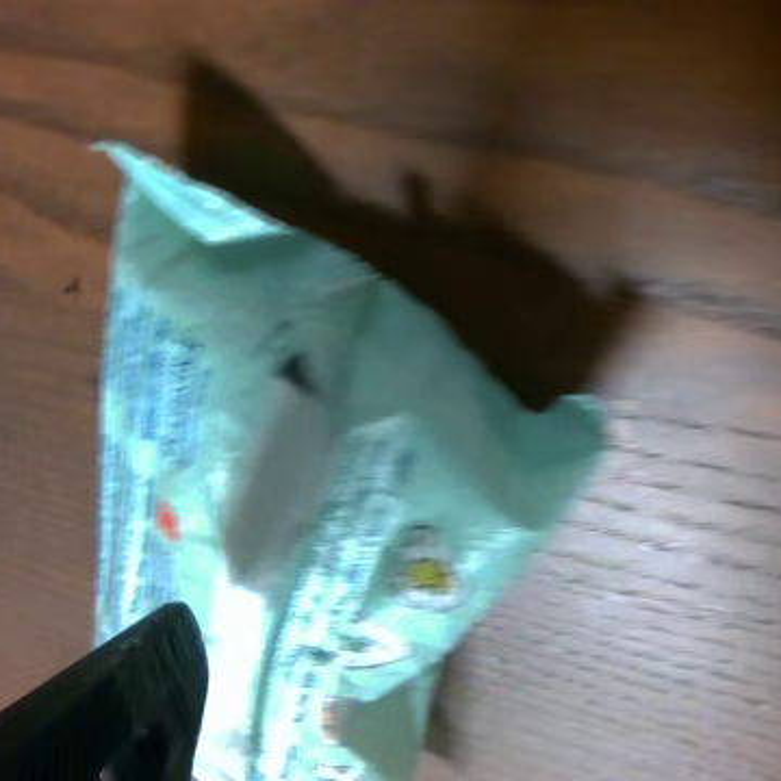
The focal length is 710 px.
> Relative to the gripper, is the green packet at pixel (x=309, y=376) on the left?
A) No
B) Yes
B
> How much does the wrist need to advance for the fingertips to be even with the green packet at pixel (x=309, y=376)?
8 millimeters
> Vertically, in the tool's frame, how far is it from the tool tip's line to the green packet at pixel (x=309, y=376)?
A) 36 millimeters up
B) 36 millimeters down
A
